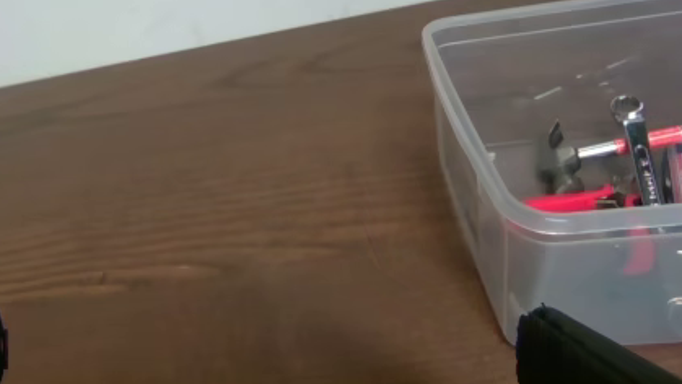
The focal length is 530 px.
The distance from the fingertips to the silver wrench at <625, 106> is 0.33 m.
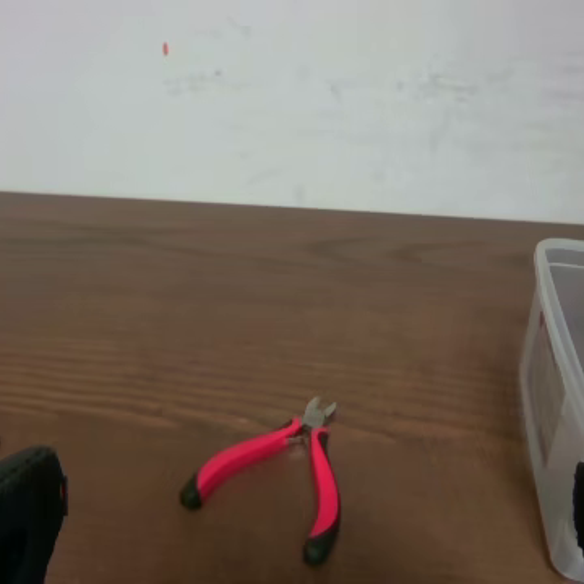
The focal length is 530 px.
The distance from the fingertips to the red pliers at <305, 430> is 0.23 m.
